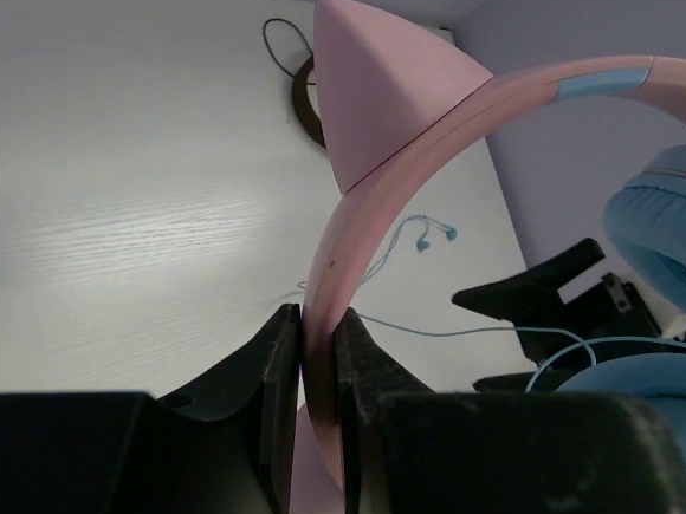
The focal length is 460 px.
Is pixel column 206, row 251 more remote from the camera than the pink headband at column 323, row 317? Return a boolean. true
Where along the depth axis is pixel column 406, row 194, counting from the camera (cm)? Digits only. 11.4
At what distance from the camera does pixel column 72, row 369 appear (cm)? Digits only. 40.1
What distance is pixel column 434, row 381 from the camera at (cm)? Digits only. 66.9
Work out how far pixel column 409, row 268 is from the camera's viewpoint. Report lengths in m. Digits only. 0.690
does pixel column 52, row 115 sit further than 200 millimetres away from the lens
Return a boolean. true
